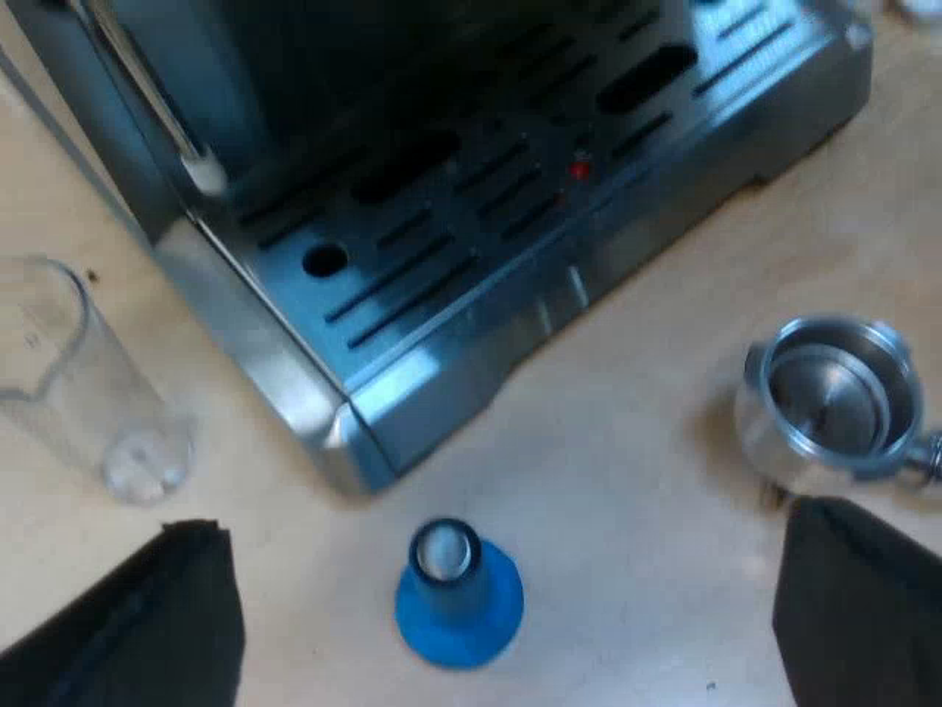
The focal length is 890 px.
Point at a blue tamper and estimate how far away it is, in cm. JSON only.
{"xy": [457, 597], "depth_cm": 30.1}
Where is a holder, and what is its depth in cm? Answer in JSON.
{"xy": [832, 398], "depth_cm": 34.3}
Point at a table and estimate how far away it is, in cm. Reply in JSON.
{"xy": [633, 486], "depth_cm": 37.8}
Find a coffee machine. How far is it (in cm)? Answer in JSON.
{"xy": [515, 190], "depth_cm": 38.0}
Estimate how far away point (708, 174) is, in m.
0.393
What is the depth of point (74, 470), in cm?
39.6
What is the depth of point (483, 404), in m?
0.380
